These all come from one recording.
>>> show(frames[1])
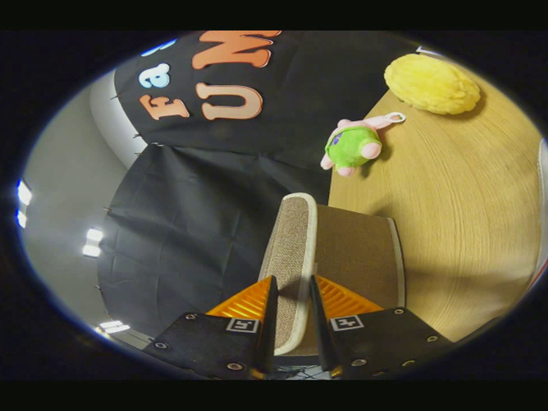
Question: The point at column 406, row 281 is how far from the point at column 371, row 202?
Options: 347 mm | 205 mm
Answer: 205 mm

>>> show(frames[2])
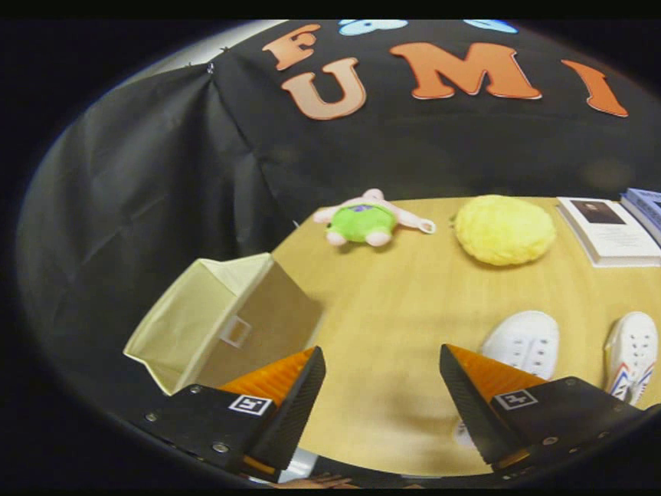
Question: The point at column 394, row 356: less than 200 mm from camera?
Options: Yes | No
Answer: No

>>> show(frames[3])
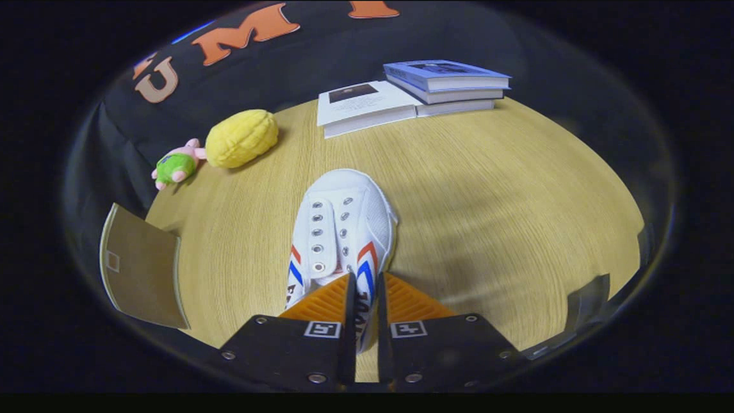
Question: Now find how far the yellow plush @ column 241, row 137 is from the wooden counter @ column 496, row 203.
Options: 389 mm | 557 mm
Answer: 389 mm

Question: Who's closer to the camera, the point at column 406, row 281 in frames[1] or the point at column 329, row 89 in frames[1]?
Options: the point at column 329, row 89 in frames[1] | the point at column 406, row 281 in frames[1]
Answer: the point at column 406, row 281 in frames[1]

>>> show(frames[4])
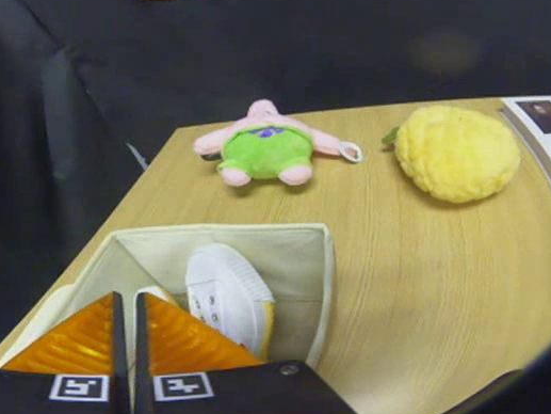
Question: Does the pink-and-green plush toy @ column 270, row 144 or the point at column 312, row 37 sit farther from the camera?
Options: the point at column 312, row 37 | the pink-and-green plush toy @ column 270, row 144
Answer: the point at column 312, row 37

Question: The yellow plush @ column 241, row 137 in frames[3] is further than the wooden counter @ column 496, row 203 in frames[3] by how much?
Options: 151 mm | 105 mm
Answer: 105 mm

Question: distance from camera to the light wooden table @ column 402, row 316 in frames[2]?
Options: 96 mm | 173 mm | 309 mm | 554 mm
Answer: 309 mm

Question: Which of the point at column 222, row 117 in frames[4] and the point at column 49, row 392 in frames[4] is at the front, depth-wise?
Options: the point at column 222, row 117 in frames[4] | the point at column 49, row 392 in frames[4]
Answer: the point at column 49, row 392 in frames[4]

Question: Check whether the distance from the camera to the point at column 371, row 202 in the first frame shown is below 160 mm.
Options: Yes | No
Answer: No

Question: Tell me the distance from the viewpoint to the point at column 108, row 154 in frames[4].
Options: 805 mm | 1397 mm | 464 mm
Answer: 805 mm

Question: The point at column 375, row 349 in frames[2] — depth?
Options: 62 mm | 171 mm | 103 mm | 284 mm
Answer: 284 mm

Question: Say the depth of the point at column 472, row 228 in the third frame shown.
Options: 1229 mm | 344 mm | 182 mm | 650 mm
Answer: 182 mm

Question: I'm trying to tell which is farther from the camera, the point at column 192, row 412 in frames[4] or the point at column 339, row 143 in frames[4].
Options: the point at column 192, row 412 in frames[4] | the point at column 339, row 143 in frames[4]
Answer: the point at column 339, row 143 in frames[4]

